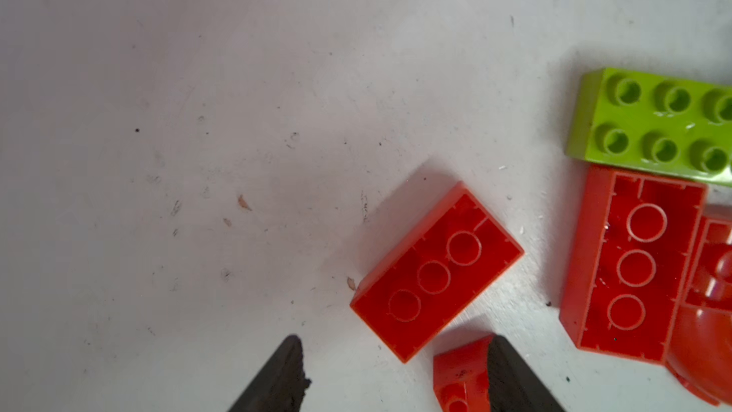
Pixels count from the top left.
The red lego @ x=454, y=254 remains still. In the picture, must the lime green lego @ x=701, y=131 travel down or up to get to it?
down
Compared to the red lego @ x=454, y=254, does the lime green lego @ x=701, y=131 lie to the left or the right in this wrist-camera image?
right
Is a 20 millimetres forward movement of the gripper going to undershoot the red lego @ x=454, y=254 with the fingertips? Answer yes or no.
yes
